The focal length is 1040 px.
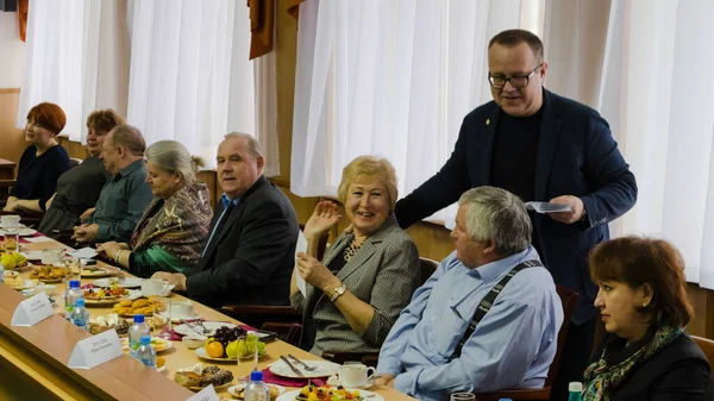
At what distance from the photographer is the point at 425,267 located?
370 cm

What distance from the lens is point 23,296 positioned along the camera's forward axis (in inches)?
141

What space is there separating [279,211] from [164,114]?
12.0ft

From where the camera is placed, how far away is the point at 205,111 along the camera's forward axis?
7371mm

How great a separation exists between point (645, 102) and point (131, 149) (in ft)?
9.23

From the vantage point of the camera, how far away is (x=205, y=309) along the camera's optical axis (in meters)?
3.76

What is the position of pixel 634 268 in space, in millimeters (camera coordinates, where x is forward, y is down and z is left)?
(2447, 159, -653)

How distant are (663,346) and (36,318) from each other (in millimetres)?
1854

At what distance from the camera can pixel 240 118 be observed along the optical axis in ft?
22.2

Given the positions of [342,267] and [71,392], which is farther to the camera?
[342,267]

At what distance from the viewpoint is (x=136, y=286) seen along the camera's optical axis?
4172 mm

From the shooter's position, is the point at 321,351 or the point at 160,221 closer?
the point at 321,351

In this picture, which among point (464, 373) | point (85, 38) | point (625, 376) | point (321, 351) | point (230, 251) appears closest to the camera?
point (625, 376)

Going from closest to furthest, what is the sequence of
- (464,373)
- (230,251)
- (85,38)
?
1. (464,373)
2. (230,251)
3. (85,38)

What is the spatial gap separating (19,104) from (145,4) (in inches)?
129

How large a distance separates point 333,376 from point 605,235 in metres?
1.15

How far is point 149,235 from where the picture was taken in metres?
4.84

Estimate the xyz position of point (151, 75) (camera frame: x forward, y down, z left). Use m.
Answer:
(7.83, -0.94, 1.54)

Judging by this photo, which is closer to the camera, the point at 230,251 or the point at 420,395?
the point at 420,395

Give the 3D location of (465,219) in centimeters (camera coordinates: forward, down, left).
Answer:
(308, 6, -32)

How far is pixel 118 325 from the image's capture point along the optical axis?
3.37 metres

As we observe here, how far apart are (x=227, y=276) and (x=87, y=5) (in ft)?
19.6

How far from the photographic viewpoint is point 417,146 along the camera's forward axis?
16.8 ft
